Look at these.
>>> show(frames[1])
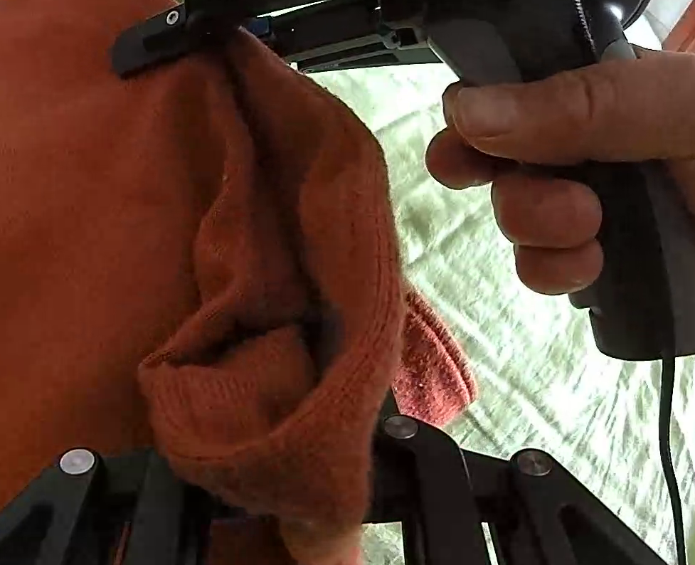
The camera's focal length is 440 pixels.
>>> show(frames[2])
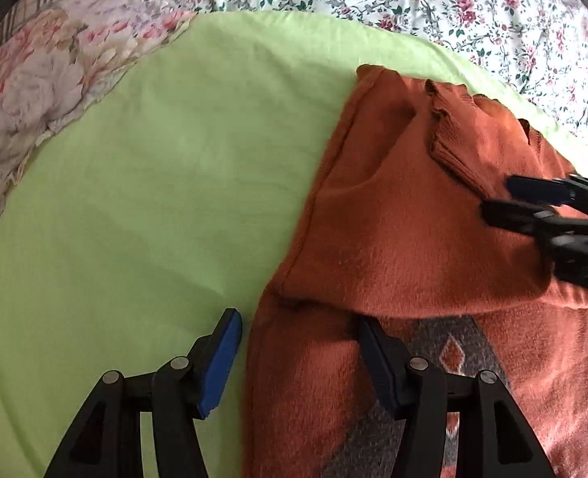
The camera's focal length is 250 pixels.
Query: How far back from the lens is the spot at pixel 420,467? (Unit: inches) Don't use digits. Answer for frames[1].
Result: Three inches
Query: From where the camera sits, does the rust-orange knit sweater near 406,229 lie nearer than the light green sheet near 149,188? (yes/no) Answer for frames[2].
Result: Yes
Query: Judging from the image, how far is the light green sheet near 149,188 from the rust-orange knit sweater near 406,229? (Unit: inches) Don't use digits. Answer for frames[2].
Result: Six inches
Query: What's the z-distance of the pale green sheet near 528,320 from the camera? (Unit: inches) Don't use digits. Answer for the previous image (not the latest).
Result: Eight inches
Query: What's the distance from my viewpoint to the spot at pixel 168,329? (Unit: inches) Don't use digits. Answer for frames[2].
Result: Four inches
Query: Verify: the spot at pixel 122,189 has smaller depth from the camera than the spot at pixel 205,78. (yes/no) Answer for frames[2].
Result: Yes
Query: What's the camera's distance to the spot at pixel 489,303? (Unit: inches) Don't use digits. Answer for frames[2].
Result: Four inches
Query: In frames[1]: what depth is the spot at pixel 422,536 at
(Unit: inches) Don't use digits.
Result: Two inches
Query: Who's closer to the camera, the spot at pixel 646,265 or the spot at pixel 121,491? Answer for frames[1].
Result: The spot at pixel 121,491
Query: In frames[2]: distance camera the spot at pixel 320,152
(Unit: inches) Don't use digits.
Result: Seven inches
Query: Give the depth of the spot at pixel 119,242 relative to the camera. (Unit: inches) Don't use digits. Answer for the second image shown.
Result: Five inches
